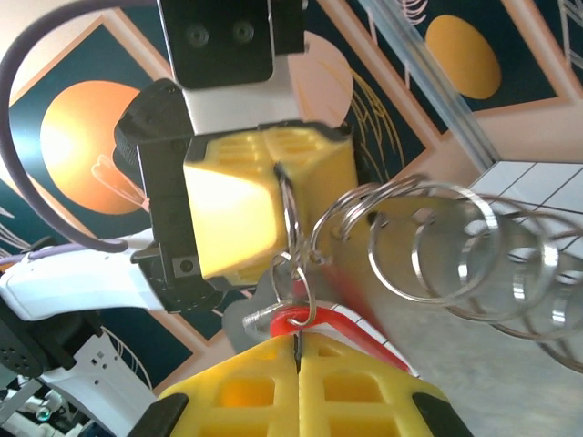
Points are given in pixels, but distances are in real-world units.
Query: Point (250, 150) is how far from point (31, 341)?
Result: 371 mm.
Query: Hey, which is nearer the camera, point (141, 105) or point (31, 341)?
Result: Point (141, 105).
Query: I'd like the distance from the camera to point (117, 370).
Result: 435 mm.
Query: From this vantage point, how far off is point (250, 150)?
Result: 114 mm.
